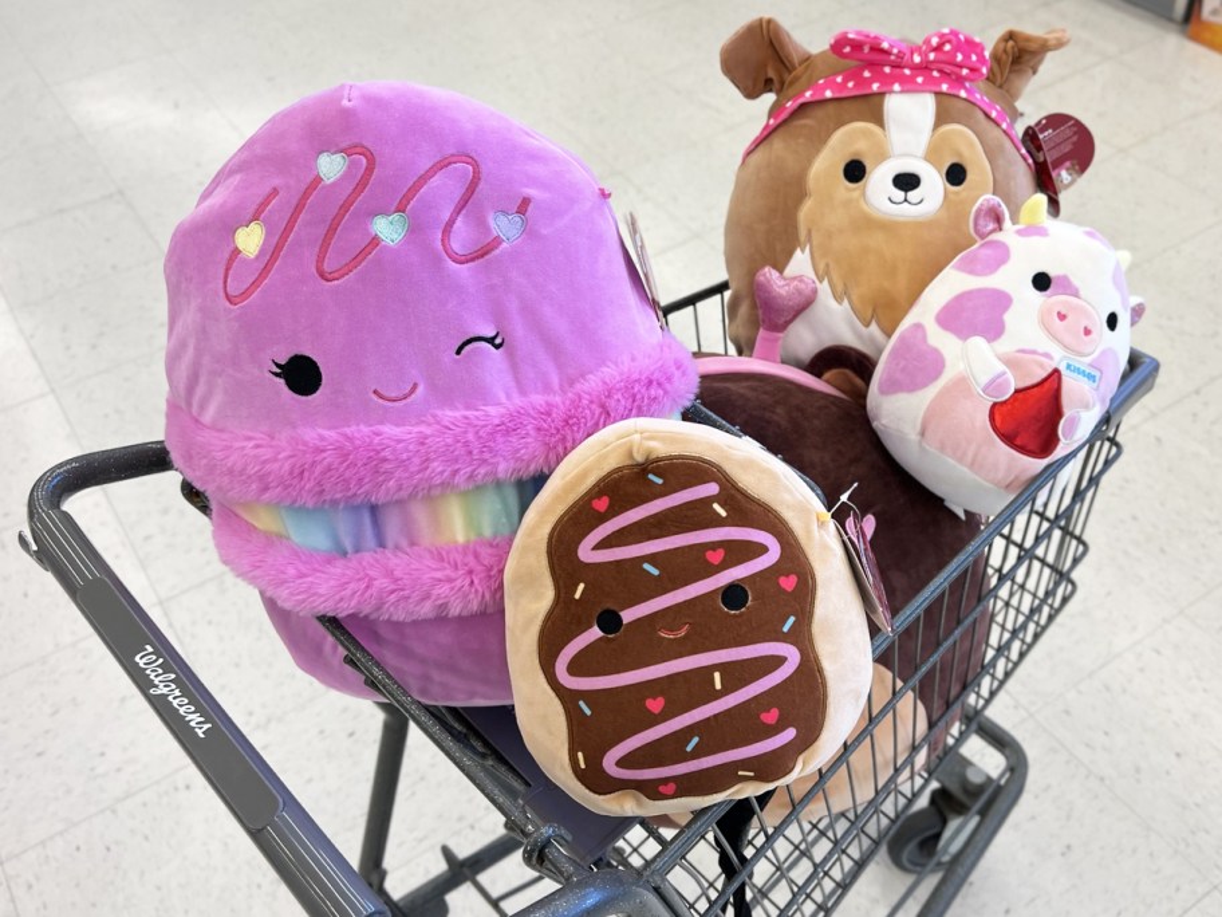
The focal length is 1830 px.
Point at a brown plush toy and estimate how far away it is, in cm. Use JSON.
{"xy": [895, 550], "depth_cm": 127.1}
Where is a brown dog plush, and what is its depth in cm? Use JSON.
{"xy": [868, 170], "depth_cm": 131.4}
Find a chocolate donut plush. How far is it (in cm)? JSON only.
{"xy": [680, 621], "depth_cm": 100.3}
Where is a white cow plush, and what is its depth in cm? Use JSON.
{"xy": [1004, 358], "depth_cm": 120.8}
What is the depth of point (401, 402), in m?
1.04
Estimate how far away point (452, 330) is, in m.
1.03
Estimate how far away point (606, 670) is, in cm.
101.5
